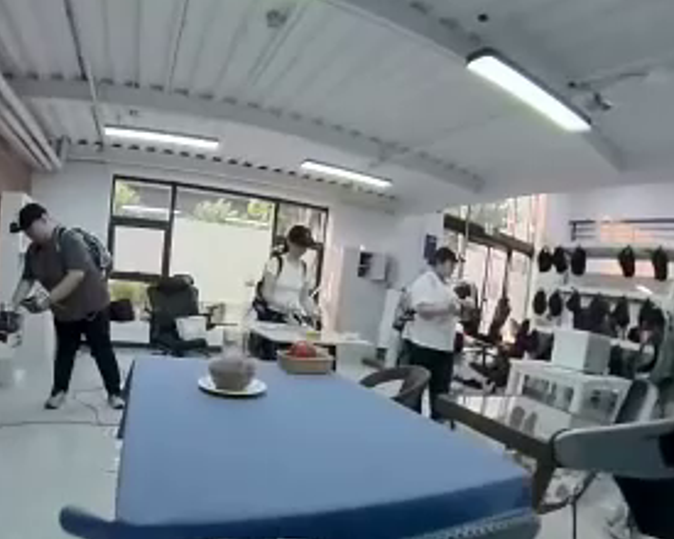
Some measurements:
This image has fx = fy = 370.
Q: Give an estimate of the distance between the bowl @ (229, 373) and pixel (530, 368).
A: 2.31 m
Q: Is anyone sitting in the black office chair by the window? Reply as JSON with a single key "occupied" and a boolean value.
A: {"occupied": false}
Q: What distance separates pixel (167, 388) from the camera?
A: 0.70 m
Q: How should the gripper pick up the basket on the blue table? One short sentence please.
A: Grip it by the rim or sides and keep it level so the contents don't roll out.
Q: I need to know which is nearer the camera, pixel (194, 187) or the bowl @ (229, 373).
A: the bowl @ (229, 373)
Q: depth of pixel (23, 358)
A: 2.74 m
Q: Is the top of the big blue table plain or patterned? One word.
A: Plain
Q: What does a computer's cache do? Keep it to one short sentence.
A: It keeps frequently used data close at hand so it can be accessed faster.
